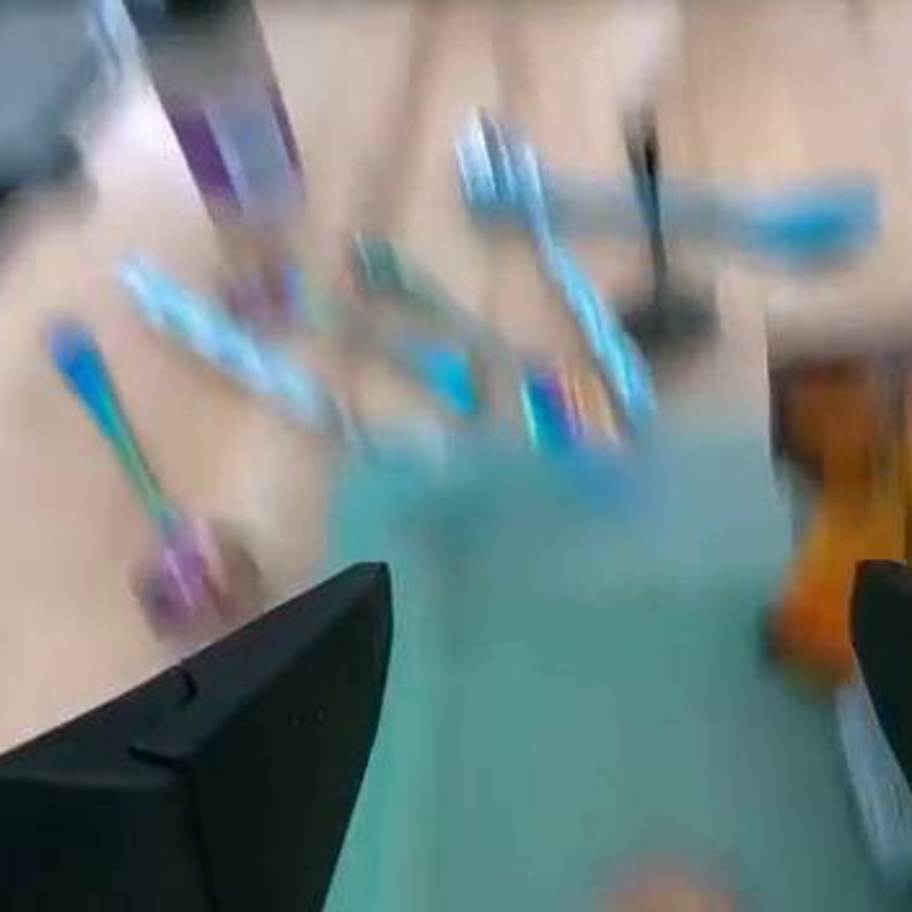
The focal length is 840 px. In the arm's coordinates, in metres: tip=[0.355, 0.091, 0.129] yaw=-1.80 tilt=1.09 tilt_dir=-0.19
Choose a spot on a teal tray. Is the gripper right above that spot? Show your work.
Teal tray: at (599, 747)
Going straight down, the gripper lands at: (626, 879)
Gap right in the image ≈ -0.005 m
Gap up in the image ≈ 0.033 m
Image right, in the arm's axes = (cos(yaw), sin(yaw)) = (cos(-1.80), sin(-1.80)) = (-0.227, -0.974)
Image up, in the arm's axes = (-sin(yaw), cos(yaw)) = (0.974, -0.227)
Move = gap right · image right + gap up · image up = -0.005 · (-0.227, -0.974) + 0.033 · (0.974, -0.227) = (0.033, -0.003) m
Target = tip + move = (0.355, 0.091) + (0.033, -0.003) = (0.388, 0.088) m
Length of the move = √(0.033² + (-0.003)²) = 0.033 m
Lined up (within 0.02 m)? 0.033 ≥ 0.02, so no
